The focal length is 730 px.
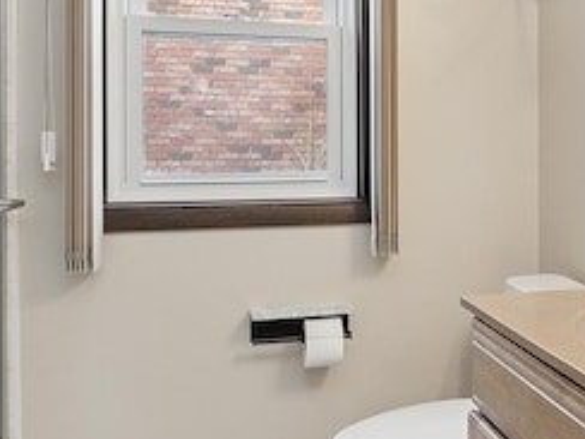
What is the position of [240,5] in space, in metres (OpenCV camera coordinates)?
(-0.14, -0.62, 2.14)

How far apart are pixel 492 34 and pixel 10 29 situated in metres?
1.33

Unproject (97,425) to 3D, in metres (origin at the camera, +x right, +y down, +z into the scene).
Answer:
(-0.49, 0.54, 2.17)

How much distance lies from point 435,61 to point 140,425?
1.31 m

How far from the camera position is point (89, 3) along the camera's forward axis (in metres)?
1.97

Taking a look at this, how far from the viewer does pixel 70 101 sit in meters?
2.00

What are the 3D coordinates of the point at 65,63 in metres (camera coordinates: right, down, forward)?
(-0.56, -0.41, 2.00)

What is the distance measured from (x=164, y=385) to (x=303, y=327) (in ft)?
1.31

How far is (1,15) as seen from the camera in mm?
2008

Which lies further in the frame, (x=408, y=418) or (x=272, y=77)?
(x=272, y=77)

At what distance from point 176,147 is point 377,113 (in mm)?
570

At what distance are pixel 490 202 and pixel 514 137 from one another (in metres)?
0.22

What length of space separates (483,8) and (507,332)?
130cm

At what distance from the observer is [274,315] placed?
2136mm

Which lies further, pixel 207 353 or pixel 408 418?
pixel 207 353

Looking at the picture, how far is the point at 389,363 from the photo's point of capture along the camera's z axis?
7.31 feet

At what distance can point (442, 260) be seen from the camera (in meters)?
2.22

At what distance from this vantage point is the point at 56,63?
6.72 feet

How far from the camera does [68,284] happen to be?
2124 millimetres

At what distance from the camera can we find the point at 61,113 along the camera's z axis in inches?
80.8
